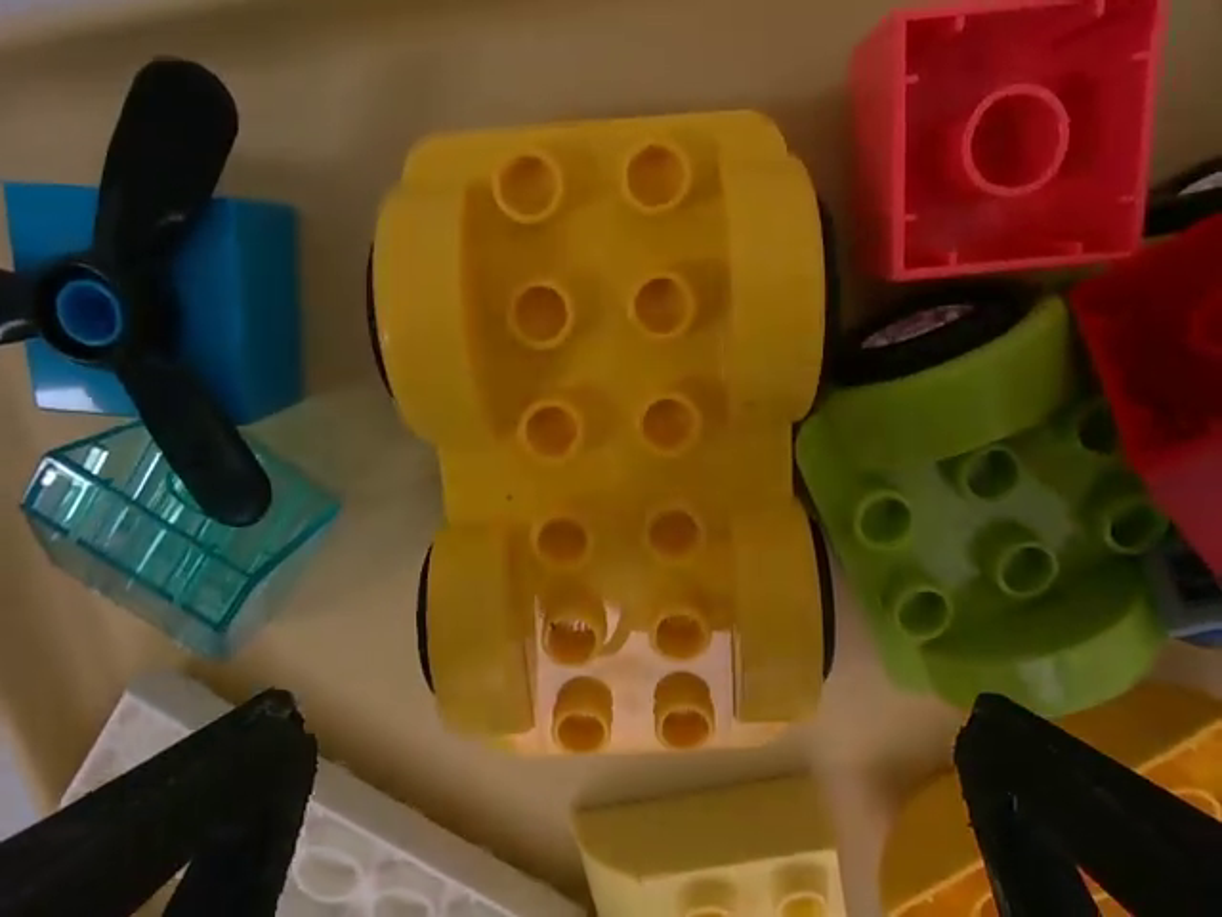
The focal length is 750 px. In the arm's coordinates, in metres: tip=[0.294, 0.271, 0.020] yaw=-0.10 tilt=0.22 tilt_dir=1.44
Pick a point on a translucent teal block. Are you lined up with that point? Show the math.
Translucent teal block: at (165, 553)
Going straight down, the gripper lands at: (629, 657)
Offset right in the picture: about -0.067 m
Offset up in the picture: about 0.019 m
Picture right, in the arm's axes = (cos(yaw), sin(yaw)) = (cos(-0.10), sin(-0.10)) = (0.995, -0.100)
Picture up, in the arm's axes = (-sin(yaw), cos(yaw)) = (0.100, 0.995)
Move = offset right * picture right + offset up * picture up = -0.067 * (0.995, -0.100) + 0.019 * (0.100, 0.995) = (-0.065, 0.026) m
New position = tip + move = (0.294, 0.271) + (-0.065, 0.026) = (0.229, 0.297) m
Length of the move = sqrt((-0.065)^2 + 0.026^2) = 0.070 m
Lined up (within 0.02 m)? 0.070 >= 0.02, so no
